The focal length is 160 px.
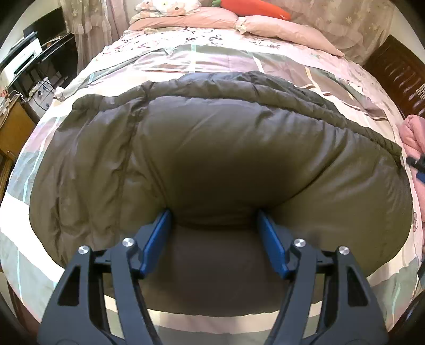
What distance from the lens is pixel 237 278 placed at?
0.091 m

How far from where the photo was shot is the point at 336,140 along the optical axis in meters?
0.105

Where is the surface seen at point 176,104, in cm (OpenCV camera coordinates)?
(-2.5, -4.5, 10.6)

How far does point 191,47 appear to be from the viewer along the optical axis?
1.432ft

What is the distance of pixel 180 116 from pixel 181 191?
4.7cm

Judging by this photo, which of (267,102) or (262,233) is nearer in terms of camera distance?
(262,233)

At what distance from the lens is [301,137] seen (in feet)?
0.319

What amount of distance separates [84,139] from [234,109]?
0.130m

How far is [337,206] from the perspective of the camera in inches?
3.62

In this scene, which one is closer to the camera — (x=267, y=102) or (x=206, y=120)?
(x=206, y=120)

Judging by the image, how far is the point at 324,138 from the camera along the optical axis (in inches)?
4.04

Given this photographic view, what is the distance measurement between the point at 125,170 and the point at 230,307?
4.85 inches

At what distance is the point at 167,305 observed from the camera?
0.269ft

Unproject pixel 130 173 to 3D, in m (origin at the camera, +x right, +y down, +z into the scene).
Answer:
(-0.059, 0.003, 0.107)

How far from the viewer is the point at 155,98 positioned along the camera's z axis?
11.8 centimetres

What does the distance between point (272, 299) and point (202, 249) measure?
6.4cm

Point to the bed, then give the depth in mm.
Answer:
[212, 58], 407 mm
